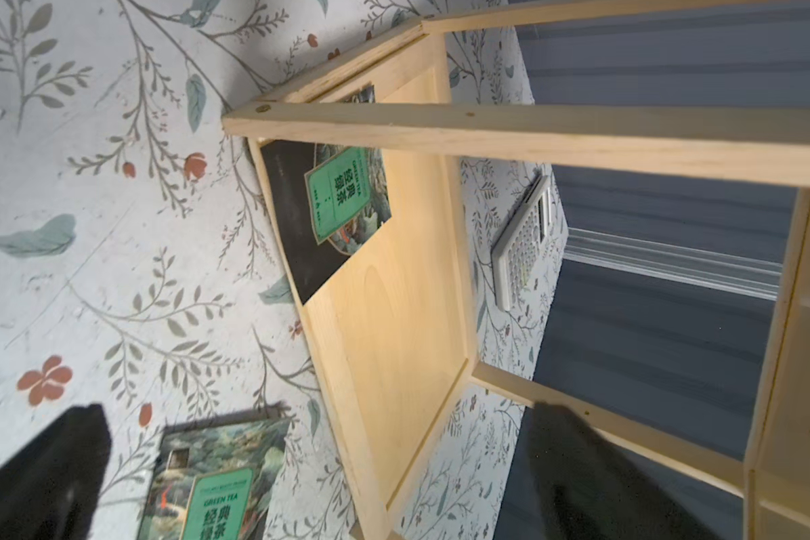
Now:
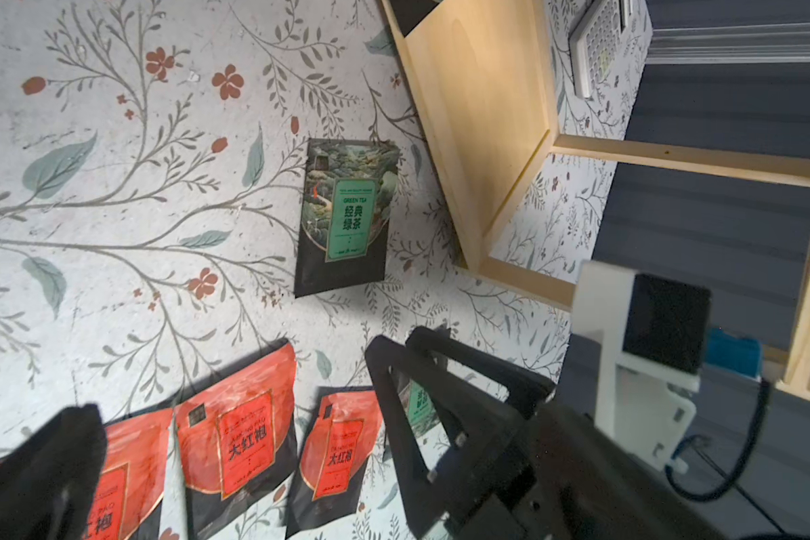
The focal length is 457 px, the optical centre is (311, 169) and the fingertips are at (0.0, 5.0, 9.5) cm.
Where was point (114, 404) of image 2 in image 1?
out of view
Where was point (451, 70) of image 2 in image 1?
[359, 320]
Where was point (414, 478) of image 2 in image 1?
out of view
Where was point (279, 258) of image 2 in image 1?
out of view
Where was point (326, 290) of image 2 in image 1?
out of view
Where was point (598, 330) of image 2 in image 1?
out of view
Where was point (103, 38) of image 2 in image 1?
out of view
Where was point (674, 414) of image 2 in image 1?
out of view
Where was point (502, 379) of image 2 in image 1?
out of view
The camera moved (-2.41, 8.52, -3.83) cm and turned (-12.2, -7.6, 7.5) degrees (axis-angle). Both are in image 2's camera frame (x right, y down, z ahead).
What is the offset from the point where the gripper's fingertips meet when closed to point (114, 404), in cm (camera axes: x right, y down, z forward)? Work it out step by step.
In image 1: out of view, so can't triangulate
Estimated depth ≈ 21.1 cm
Right of the camera ≈ -9.1 cm
Down from the camera ≈ 10.2 cm
Offset = (right, down, depth) - fingertips = (-9.1, 10.2, 21.1) - (0.0, 5.0, 9.5) = (-9.1, 5.2, 11.6) cm
If I closed now, would that point be between the fingertips? no
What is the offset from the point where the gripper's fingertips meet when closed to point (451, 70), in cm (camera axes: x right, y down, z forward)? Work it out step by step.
In image 1: (359, 320)
Lens distortion: small, but non-square pixels can throw off triangulation
Estimated depth ≈ 31.7 cm
Right of the camera ≈ 9.7 cm
Down from the camera ≈ -6.4 cm
Offset = (right, down, depth) - fingertips = (9.7, -6.4, 31.7) - (0.0, 5.0, 9.5) = (9.7, -11.4, 22.2) cm
If I closed now, would that point be between the fingertips? no
